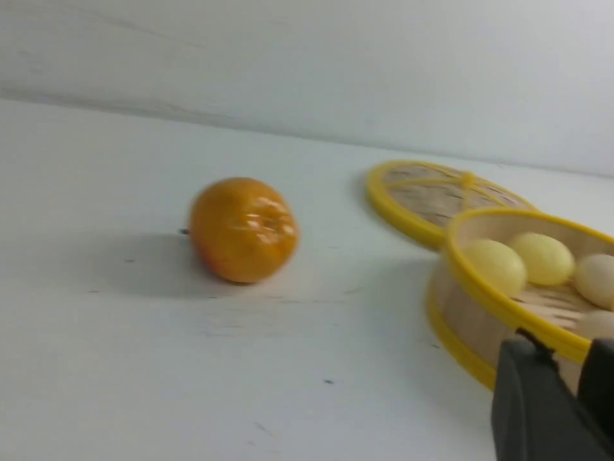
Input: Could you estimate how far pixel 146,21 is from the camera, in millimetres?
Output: 685 mm
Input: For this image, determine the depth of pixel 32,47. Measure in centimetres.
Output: 67.3 cm
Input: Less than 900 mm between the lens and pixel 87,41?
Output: yes
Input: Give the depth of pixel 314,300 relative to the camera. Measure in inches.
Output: 18.0 in
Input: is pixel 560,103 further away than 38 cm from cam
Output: yes
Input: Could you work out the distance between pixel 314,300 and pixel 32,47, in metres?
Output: 0.463 m
